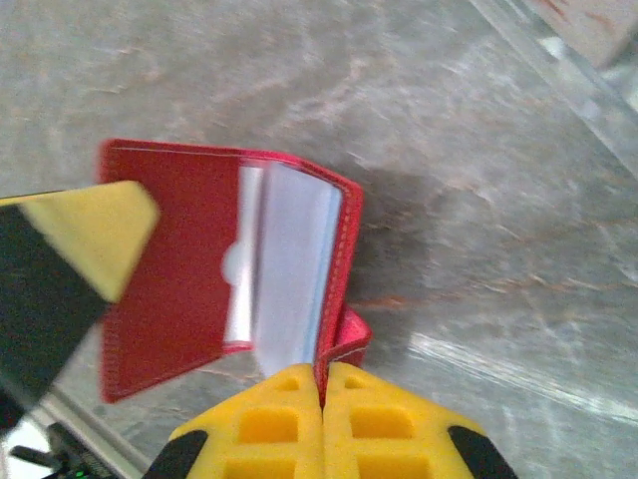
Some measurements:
measured depth of the point at <96, 27> (metres) = 0.26
the point at <75, 73> range from camera (metres) = 0.29
the point at <615, 281> range from camera (metres) = 0.12
the point at <595, 265> distance from viewpoint (metres) = 0.12
the point at <296, 49> to the point at <332, 178> dist (metres) = 0.08
farther target (the point at <296, 49>, the point at <332, 178>) = point at <296, 49>
